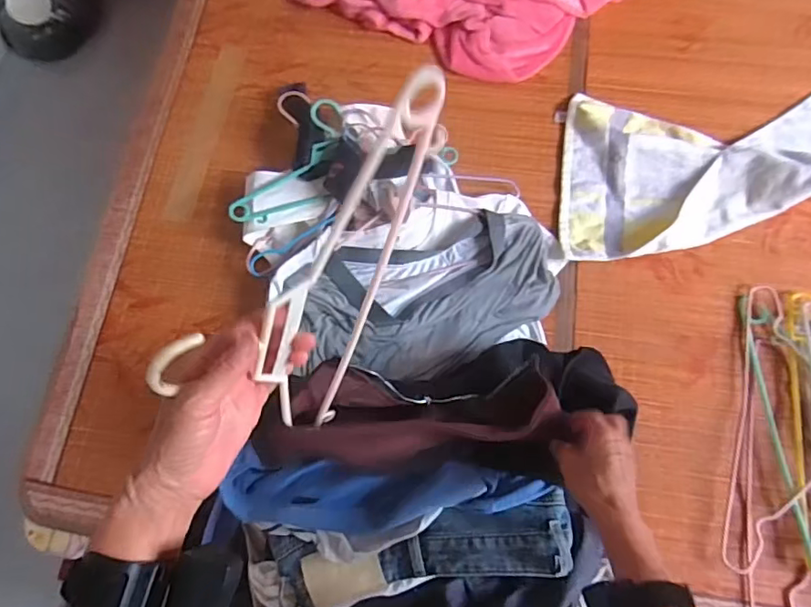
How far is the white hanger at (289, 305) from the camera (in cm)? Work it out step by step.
Edge pixels: (444, 73), (152, 392)
Real span ≈ 28.2 cm
Span in pixels = √((444 - 152)² + (392 - 73)²) = 432 px
Focal length ≈ 540 px
Depth = focal length · real span / span in pixels = 540 · 28.2 / 432 = 35.2 cm
